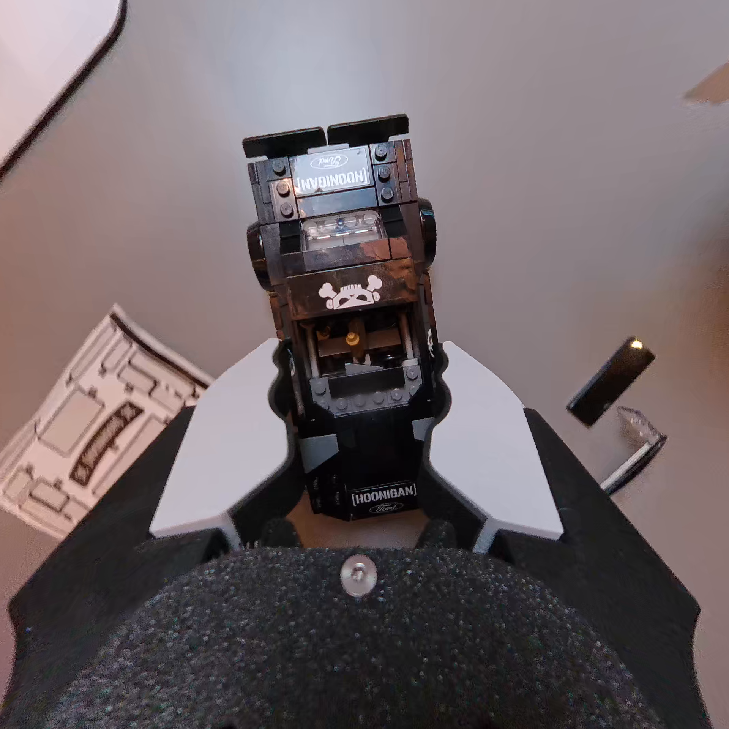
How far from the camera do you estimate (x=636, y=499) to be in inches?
6.53

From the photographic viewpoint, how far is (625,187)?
0.151 meters

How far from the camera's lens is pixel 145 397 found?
0.145 metres

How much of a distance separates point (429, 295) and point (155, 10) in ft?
0.582

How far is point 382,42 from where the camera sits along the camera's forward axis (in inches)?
5.56

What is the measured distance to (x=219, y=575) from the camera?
1.91 inches

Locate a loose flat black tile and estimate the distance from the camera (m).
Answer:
(609, 382), 0.160 m

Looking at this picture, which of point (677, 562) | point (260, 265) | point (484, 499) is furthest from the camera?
point (677, 562)

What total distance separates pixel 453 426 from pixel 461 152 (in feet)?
0.449

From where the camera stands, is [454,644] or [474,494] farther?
[474,494]

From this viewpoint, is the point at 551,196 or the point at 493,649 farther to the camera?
the point at 551,196

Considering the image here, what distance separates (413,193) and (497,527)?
0.384 ft

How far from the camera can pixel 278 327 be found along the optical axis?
0.131 metres

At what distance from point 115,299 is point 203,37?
12.6 cm

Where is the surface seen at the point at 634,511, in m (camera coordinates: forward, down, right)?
(0.167, 0.080, 0.147)

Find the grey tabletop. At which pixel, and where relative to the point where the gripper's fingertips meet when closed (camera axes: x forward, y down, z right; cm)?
(513, 158), offset (0.5, -9.1, 7.3)

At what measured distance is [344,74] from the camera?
142 mm

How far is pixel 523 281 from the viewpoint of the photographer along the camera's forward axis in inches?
6.06

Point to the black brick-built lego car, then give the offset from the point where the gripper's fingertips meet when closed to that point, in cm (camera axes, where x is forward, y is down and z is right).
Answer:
(347, 315), offset (-2.3, -1.0, -0.5)

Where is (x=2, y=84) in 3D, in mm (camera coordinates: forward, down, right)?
(134, -122, -158)
